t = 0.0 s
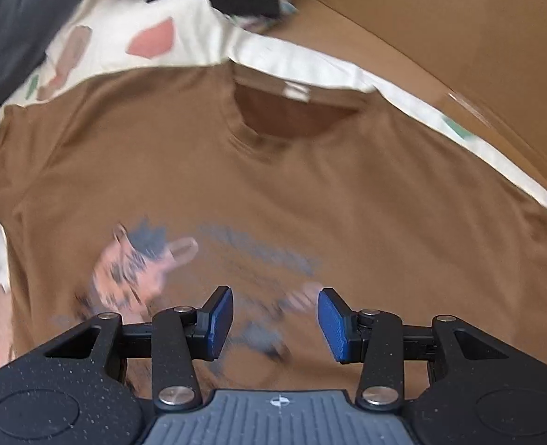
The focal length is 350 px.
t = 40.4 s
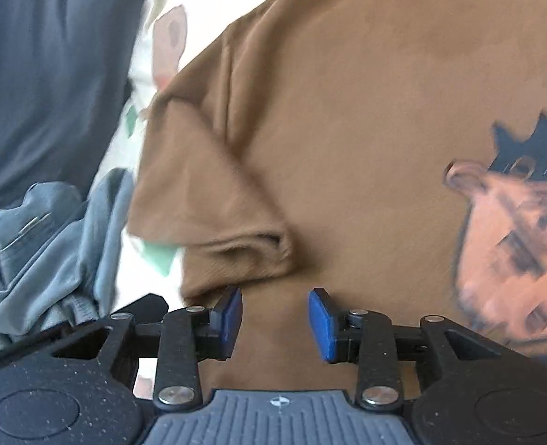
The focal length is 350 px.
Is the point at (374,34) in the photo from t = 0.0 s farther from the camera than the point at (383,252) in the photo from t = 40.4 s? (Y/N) Y
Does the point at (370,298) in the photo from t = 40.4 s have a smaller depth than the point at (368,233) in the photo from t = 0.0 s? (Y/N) Y
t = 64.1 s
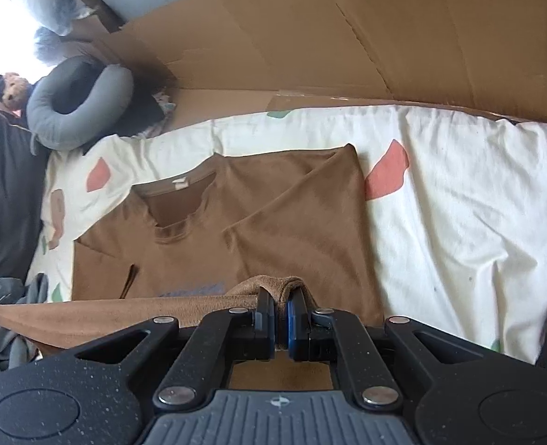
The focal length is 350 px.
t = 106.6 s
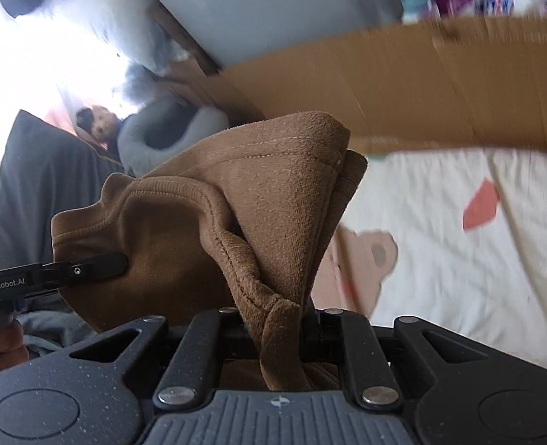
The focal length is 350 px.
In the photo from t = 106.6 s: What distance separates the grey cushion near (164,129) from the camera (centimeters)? 83.5 centimetres
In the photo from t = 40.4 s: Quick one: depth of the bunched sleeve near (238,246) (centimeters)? 18.0 centimetres
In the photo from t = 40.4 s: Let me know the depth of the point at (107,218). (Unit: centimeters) 32.1 centimetres
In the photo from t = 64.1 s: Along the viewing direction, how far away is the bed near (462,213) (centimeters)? 31.6 centimetres
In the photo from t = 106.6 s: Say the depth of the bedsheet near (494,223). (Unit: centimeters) 37.5 centimetres
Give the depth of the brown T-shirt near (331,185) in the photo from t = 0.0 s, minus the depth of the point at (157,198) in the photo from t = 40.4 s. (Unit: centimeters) 5.9 centimetres
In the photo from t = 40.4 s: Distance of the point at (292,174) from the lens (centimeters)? 19.9 centimetres
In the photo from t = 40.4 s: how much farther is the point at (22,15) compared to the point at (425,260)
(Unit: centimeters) 16.6 centimetres
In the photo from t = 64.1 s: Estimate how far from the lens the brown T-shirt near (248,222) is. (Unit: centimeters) 43.8 centimetres
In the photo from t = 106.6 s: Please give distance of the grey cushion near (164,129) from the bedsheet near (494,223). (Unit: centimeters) 76.7 centimetres
